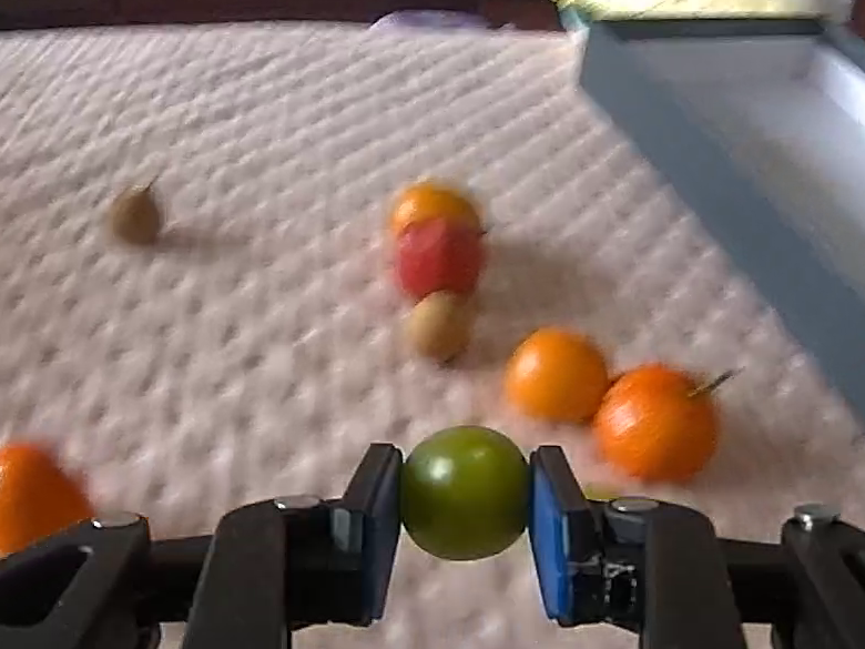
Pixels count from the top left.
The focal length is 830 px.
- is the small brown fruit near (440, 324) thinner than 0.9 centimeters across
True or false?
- false
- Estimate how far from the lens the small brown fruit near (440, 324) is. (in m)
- about 0.284 meters
